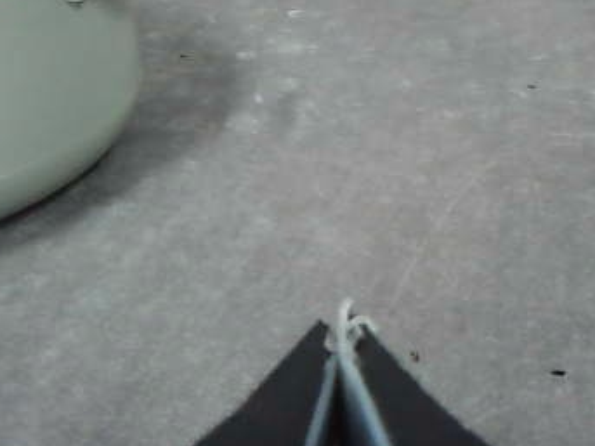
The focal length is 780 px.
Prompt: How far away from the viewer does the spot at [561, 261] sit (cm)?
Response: 33.5

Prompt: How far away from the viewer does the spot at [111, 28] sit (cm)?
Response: 35.1

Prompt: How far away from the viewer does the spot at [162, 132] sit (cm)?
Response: 42.6

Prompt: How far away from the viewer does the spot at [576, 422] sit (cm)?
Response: 26.5

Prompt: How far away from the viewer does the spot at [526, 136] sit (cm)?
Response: 42.4

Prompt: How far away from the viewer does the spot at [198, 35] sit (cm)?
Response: 53.5

